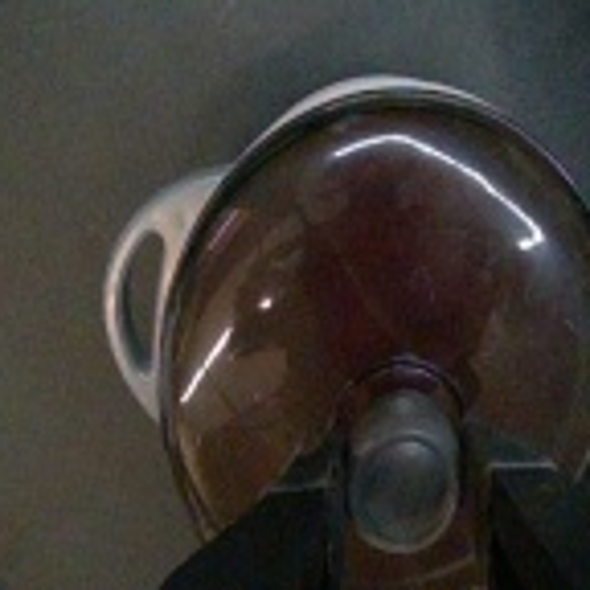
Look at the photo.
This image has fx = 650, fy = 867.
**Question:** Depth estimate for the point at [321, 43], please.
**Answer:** I'd say 8.6in.

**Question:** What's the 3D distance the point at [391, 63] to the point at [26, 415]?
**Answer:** Straight line: 6.6in.

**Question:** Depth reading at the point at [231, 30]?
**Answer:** Looks like 8.7in.

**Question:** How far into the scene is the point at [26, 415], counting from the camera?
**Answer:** 10.2in, roughly.

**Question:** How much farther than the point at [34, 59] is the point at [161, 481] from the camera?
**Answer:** 1.4in more distance.

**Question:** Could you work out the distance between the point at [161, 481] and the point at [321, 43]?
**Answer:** Around 5.5in, point to point.

